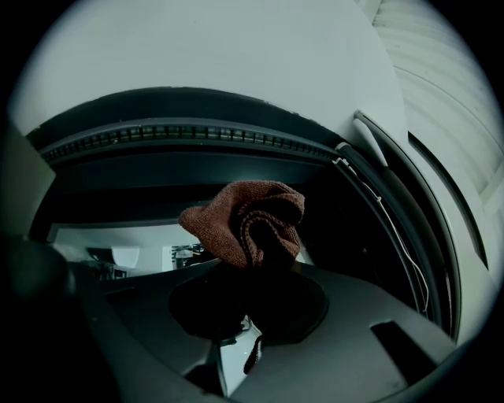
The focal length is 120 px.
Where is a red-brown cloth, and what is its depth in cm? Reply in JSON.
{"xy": [247, 223], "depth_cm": 8.6}
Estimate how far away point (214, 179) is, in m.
0.175
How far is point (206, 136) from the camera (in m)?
0.122
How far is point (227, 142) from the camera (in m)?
0.134
